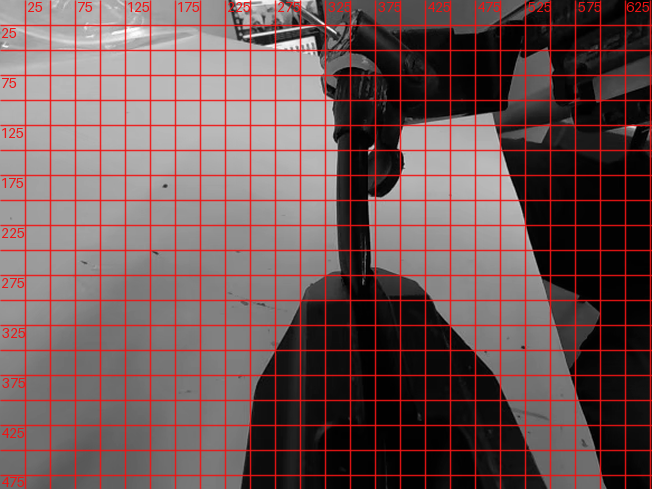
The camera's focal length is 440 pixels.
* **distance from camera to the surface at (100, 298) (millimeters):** 194
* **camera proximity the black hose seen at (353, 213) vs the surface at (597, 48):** black hose seen at (353, 213)
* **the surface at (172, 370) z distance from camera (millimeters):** 172
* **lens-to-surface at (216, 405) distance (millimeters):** 163
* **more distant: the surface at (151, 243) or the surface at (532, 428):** surface at (151, 243)
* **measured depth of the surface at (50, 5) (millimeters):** 467
